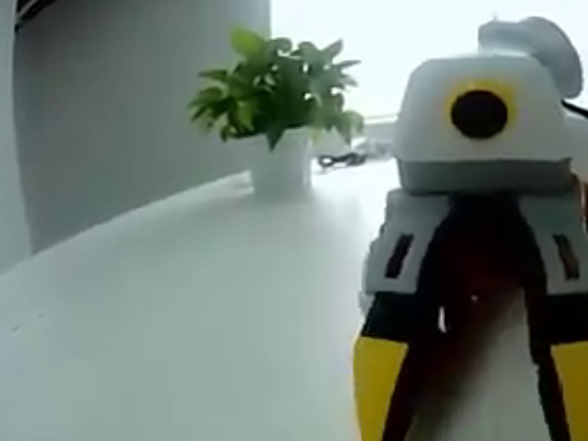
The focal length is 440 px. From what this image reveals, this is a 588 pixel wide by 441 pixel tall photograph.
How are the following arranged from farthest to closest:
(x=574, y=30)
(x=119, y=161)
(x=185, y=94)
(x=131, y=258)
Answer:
(x=119, y=161) > (x=185, y=94) > (x=574, y=30) > (x=131, y=258)

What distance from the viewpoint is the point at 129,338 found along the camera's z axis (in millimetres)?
318

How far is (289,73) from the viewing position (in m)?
0.87

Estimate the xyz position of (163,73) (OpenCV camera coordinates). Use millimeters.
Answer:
(-855, -903, 2534)

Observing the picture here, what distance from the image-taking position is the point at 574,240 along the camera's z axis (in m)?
0.16

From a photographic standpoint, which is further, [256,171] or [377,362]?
[256,171]

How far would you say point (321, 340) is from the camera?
10.04 inches

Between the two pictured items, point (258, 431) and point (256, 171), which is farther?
point (256, 171)

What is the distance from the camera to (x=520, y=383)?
16.9 centimetres

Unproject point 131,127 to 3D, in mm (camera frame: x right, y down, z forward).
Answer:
(-1080, -620, 2684)

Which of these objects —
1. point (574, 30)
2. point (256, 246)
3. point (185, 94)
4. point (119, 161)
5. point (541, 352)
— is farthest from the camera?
point (119, 161)

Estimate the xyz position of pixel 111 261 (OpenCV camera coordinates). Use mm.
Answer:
(-274, 44, 610)

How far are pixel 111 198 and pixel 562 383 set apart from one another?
3.07 m

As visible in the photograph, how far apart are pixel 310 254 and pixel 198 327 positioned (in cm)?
15.8

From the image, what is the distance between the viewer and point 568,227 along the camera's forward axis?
6.56 inches

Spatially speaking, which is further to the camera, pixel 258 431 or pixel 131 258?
pixel 131 258

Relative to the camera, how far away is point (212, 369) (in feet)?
0.81

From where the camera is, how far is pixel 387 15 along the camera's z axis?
218.6 cm

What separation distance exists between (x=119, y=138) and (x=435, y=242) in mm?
2892

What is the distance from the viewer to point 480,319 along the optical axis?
0.781 feet

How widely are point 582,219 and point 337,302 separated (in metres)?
0.18

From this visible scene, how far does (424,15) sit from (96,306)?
223.1 cm

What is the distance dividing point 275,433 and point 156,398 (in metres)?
0.09
